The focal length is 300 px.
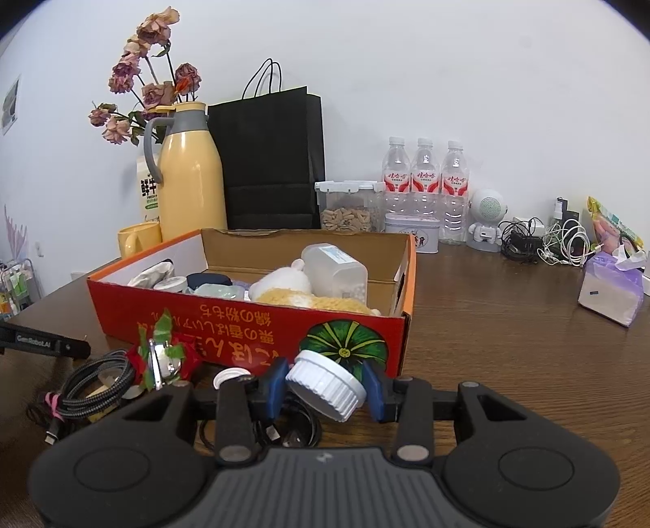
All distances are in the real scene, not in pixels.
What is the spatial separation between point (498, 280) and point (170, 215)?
57.9 cm

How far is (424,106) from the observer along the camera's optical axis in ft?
1.778

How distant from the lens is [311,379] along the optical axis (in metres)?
0.123

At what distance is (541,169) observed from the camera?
1.705 feet

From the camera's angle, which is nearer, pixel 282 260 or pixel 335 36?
pixel 282 260

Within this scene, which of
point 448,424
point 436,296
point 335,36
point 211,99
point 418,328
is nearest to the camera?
point 448,424

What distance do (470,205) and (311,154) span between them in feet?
1.132

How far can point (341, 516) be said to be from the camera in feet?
0.130

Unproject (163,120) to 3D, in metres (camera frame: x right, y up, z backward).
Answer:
(-0.295, 0.315, -0.427)

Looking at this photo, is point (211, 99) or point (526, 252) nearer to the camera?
point (526, 252)

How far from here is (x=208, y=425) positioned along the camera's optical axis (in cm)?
17.4

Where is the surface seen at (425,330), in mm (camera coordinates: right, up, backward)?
(100, -38, -291)

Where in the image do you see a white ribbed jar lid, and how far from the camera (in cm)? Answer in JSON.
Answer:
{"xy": [325, 385], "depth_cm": 12.1}

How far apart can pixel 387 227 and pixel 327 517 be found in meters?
0.543

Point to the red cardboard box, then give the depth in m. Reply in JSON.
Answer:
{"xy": [243, 325], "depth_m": 0.205}

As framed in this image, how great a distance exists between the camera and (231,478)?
0.156ft

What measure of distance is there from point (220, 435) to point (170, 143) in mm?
566

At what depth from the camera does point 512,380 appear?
0.209 meters

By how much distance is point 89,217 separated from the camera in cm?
89.0

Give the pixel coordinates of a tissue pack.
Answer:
(609, 284)
